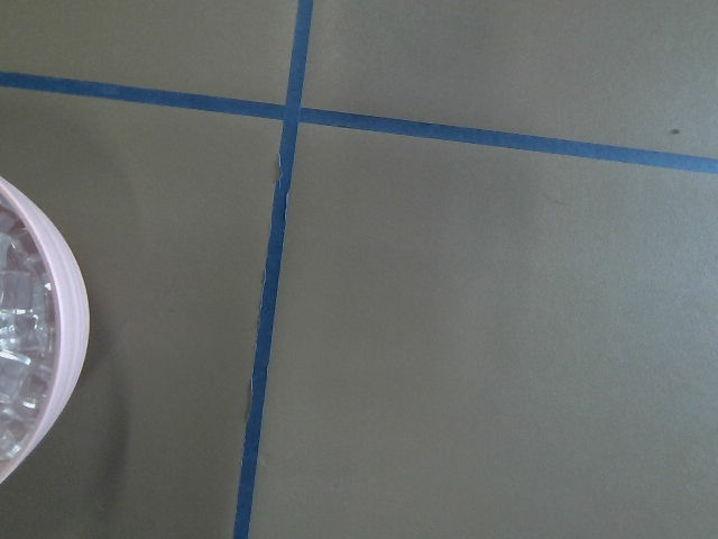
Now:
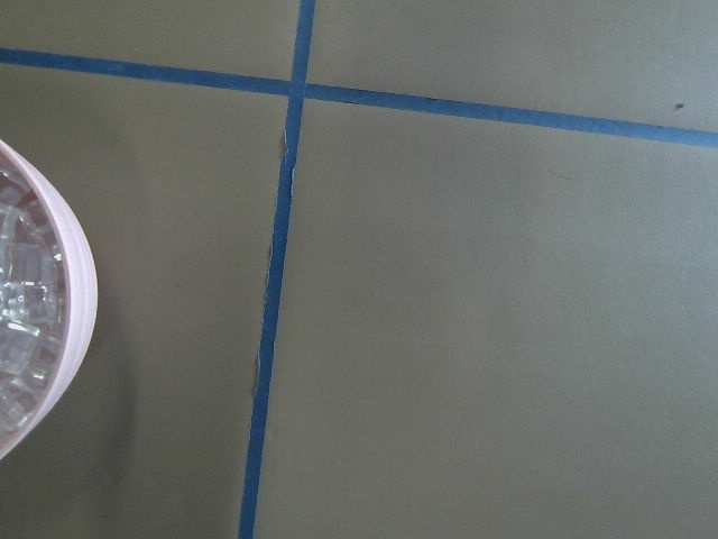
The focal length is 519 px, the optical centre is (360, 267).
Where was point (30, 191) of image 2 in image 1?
[22, 218]
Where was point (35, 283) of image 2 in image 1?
[26, 311]
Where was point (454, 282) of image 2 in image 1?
[449, 308]
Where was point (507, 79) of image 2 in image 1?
[503, 104]
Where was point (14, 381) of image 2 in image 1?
[5, 410]
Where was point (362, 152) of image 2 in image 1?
[357, 176]
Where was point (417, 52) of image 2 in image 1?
[413, 76]
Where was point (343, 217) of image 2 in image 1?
[338, 242]
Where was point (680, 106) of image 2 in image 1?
[676, 131]
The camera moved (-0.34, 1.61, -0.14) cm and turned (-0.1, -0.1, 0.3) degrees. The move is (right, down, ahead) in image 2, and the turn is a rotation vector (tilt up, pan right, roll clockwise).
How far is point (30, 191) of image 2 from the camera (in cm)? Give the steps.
Match in image 1: (22, 218)
Lens distortion: small
With the camera's turn undone = (22, 218) rotated by (0.1, 0.1, -0.3) degrees = (23, 219)
Parallax in y = 219 - 191 = 28 px
Pixels from centre = 219 - 267 = -48 px
Depth = (focal length * move down - pixels from centre * move ahead) / parallax = (519 * 1.61 - (-48) * (-0.14)) / 28 = (835.59 - 6.72) / 28 = 828.87 / 28 = 29.6 cm
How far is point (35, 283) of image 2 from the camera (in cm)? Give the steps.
Match in image 1: (26, 311)
Lens distortion: small
With the camera's turn undone = (26, 311) rotated by (0.1, 0.1, -0.3) degrees = (28, 312)
Parallax in y = 312 - 283 = 29 px
Pixels from centre = 312 - 267 = 45 px
Depth = (focal length * move down - pixels from centre * move ahead) / parallax = (519 * 1.61 - 45 * (-0.14)) / 29 = (835.59 - (-6.3)) / 29 = 841.89 / 29 = 29.0 cm
